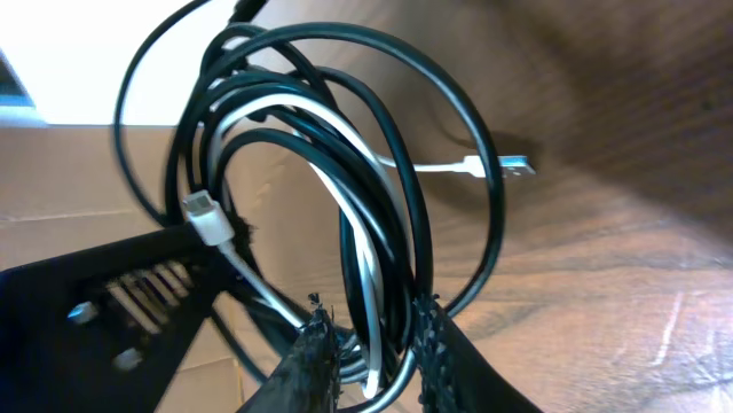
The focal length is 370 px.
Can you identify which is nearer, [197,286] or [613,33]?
[613,33]

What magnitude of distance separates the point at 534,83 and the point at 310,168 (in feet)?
0.82

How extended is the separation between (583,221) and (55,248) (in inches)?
39.72

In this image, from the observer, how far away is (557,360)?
147 millimetres

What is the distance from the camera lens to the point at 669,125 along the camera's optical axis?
0.11m

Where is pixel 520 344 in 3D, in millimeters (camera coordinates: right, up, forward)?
(69, -61, 162)

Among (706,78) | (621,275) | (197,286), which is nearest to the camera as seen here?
(706,78)

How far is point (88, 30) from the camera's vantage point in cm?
66.4

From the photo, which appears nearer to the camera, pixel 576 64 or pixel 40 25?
pixel 576 64

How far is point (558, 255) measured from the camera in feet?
0.47

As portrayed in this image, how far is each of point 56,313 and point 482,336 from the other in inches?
6.74

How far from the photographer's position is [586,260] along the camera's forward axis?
13.4cm

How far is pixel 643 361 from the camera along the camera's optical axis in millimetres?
120

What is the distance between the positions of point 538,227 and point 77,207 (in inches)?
38.92

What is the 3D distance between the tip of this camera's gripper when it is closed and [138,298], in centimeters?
8.8

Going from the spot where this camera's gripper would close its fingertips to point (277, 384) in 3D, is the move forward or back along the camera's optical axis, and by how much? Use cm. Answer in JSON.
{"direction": "back", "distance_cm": 3.0}

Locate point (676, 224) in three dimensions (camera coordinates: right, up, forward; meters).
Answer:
(0.093, -0.006, 0.109)

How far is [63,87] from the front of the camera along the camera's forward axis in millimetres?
778

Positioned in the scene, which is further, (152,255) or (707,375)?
(152,255)

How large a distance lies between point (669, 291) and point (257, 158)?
51.8cm

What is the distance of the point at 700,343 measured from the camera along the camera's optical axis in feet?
0.35

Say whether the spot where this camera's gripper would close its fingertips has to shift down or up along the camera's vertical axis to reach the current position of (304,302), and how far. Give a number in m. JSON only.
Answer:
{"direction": "down", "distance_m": 0.075}

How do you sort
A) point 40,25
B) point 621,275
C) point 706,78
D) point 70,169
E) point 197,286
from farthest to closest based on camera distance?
point 70,169, point 40,25, point 197,286, point 621,275, point 706,78

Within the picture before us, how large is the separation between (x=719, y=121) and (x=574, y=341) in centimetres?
8.6

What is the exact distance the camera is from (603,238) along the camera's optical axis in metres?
0.13

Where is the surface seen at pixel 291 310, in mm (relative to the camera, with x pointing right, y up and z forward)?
(-29, -43, 151)

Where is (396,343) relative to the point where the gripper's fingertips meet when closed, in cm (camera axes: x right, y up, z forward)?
(1.1, -0.8, 2.0)
